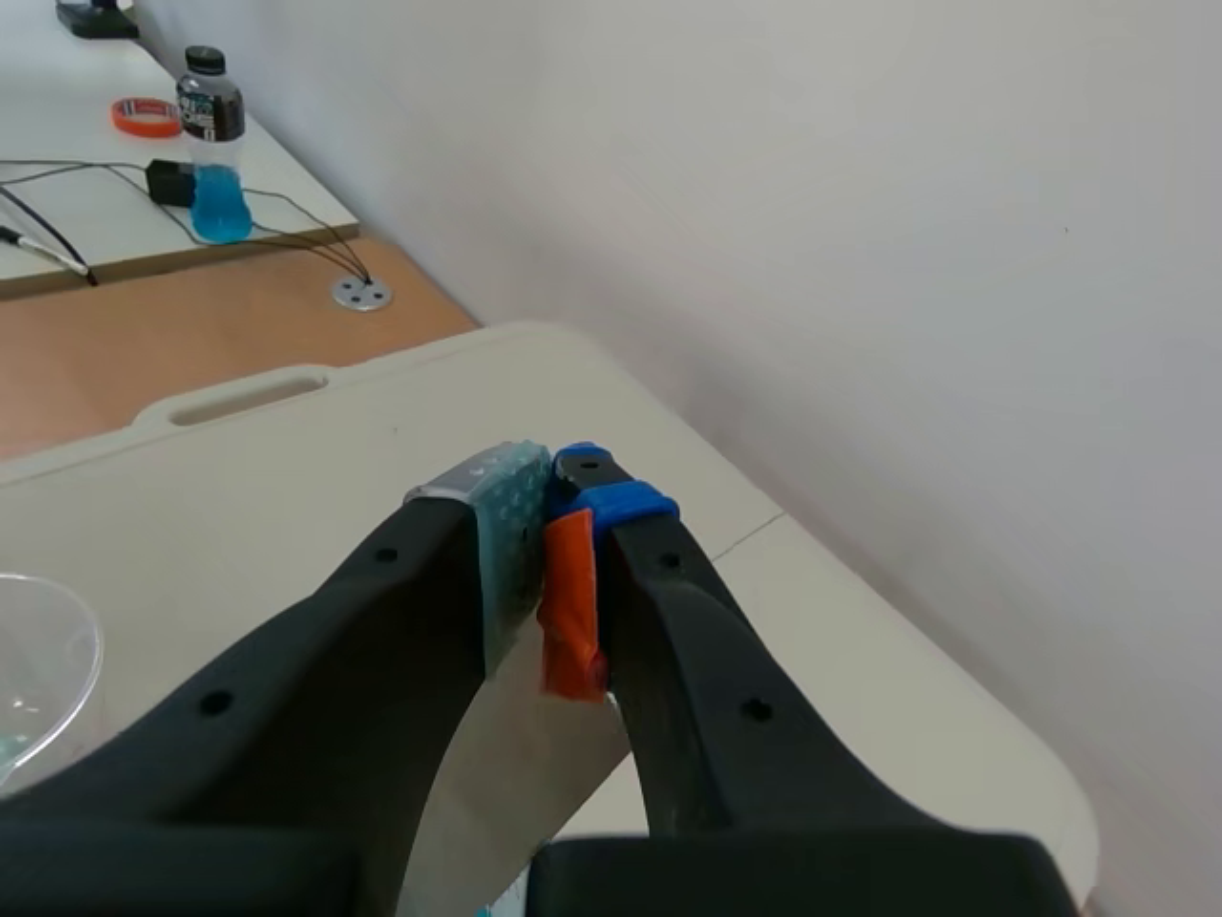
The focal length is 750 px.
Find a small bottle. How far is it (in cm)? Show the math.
Pixel: (210, 106)
Opposite edges: (207, 47), (220, 242)
Size in pixels = √((220 − 207)² + (242 − 47)²) = 195 px
Real size ≈ 22.3 cm
Depth = focal length × real size / size in pixels = 750 × 22.3 / 195 = 85.8 cm
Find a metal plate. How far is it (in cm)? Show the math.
Pixel: (354, 295)
Opposite edges: (333, 293), (392, 293)
Size in pixels = 392 − 333 = 59 px
Real size ≈ 7.2 cm
Depth = focal length × real size / size in pixels = 750 × 7.2 / 59 = 91.5 cm
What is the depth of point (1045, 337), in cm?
50.9
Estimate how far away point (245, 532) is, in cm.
42.3
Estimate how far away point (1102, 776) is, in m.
0.590
